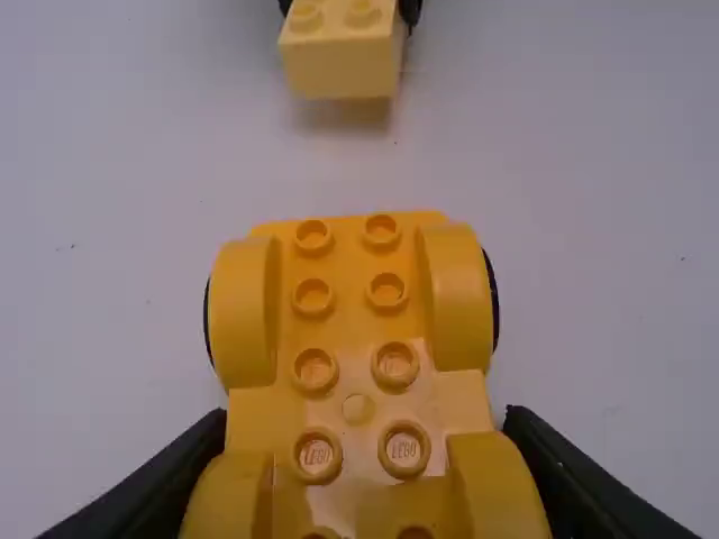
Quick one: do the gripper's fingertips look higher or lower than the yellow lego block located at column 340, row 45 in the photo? Lower
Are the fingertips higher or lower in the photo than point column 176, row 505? Higher
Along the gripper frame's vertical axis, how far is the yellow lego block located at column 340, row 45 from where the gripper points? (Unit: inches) 3.0 up
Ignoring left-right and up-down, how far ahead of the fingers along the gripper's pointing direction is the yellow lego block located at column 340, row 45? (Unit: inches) 2.6
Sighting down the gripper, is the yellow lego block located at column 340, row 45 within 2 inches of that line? Nope
